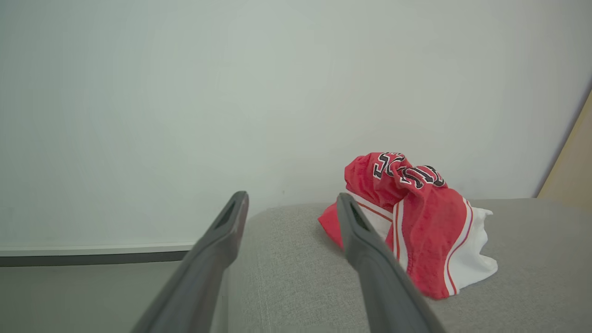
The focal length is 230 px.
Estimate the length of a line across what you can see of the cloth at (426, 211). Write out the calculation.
Actual size: about 21.5 cm
Edges: (383, 152), (477, 281)
Apparent size = sqrt((477 - 383)^2 + (281 - 152)^2) = 160 px
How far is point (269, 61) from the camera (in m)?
0.58
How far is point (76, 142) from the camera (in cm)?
54.8
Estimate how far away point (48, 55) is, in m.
0.46
